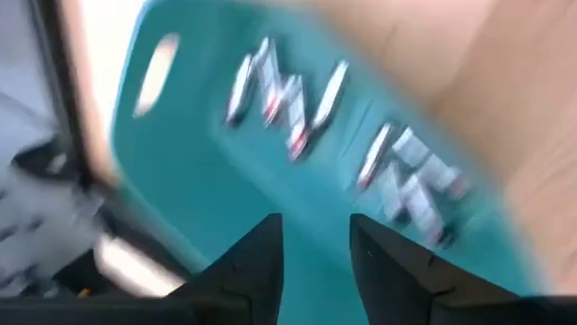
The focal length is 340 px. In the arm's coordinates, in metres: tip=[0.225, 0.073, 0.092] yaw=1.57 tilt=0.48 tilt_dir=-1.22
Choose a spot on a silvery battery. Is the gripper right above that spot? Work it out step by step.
Silvery battery: at (412, 151)
Spot straight below the gripper: (385, 126)
Offset right in the picture ≈ 0.017 m
Offset up in the picture ≈ -0.012 m
Picture right, in the arm's axes = (cos(yaw), sin(yaw)) = (cos(1.57), sin(1.57)) = (0.001, 1.000)
Picture up, in the arm's axes = (-sin(yaw), cos(yaw)) = (-1.000, 0.001)
Move = offset right × picture right + offset up × picture up = 0.017 × (0.001, 1.000) + (-0.012) × (-1.000, 0.001) = (0.012, 0.017) m
Goal = tip + move = (0.225, 0.073) + (0.012, 0.017) = (0.237, 0.090) m
Length of the move = √(0.012² + 0.017²) = 0.021 m
Lined up (within 0.02 m)? 0.021 ≥ 0.02, so no
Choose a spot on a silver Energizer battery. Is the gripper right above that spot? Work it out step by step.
Silver Energizer battery: at (267, 54)
Spot straight below the gripper: (385, 126)
Offset right in the picture ≈ -0.073 m
Offset up in the picture ≈ 0.035 m
Picture right, in the arm's axes = (cos(yaw), sin(yaw)) = (cos(1.57), sin(1.57)) = (0.001, 1.000)
Picture up, in the arm's axes = (-sin(yaw), cos(yaw)) = (-1.000, 0.001)
Move = offset right × picture right + offset up × picture up = -0.073 × (0.001, 1.000) + 0.035 × (-1.000, 0.001) = (-0.035, -0.073) m
Goal = tip + move = (0.225, 0.073) + (-0.035, -0.073) = (0.190, 0.000) m
Length of the move = √((-0.035)² + (-0.073)²) = 0.081 m
Lined up (within 0.02 m)? 0.081 ≥ 0.02, so no
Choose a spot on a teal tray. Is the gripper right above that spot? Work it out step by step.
Teal tray: at (212, 175)
Spot straight below the gripper: (385, 126)
Offset right in the picture ≈ -0.108 m
Offset up in the picture ≈ -0.045 m
Picture right, in the arm's axes = (cos(yaw), sin(yaw)) = (cos(1.57), sin(1.57)) = (0.001, 1.000)
Picture up, in the arm's axes = (-sin(yaw), cos(yaw)) = (-1.000, 0.001)
Move = offset right × picture right + offset up × picture up = -0.108 × (0.001, 1.000) + (-0.045) × (-1.000, 0.001) = (0.045, -0.108) m
Goal = tip + move = (0.225, 0.073) + (0.045, -0.108) = (0.270, -0.035) m
Length of the move = √(0.045² + (-0.108)²) = 0.117 m
Lined up (within 0.02 m)? 0.117 ≥ 0.02, so no
